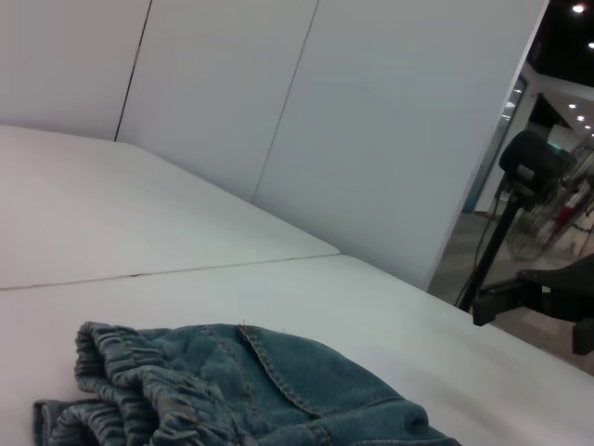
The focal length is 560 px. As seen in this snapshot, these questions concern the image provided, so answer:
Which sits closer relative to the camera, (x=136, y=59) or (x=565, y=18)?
(x=136, y=59)

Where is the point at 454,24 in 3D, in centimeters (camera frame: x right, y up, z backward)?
(26.3, 32.5, -91.9)

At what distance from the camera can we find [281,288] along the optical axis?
70.0 centimetres

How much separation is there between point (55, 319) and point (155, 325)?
3.26 inches

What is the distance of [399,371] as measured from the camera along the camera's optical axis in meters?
0.578

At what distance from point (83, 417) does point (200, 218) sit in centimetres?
61.4

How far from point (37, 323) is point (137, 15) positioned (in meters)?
0.882

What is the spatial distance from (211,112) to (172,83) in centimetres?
11.4

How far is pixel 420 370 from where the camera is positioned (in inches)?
23.58

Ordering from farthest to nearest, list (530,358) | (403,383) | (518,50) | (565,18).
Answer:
(565,18)
(518,50)
(530,358)
(403,383)

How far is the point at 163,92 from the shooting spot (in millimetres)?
1202

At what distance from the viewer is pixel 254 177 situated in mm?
1118

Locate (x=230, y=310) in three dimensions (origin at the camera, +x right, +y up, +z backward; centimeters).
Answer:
(-6.2, -8.7, -58.3)

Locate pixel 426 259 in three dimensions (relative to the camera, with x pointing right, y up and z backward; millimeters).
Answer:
(229, -57, -959)

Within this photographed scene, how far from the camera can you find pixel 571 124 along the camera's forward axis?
4212 millimetres

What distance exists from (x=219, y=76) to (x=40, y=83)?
0.332 m

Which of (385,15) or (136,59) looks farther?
(136,59)

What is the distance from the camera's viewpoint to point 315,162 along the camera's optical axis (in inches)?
41.45

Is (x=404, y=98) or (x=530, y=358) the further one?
(x=404, y=98)

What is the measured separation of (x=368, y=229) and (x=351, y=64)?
29.6 cm

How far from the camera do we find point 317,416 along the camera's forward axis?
1.365 ft

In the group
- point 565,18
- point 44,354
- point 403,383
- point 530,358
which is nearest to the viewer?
point 44,354

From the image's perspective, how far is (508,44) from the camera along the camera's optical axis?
2.904 ft
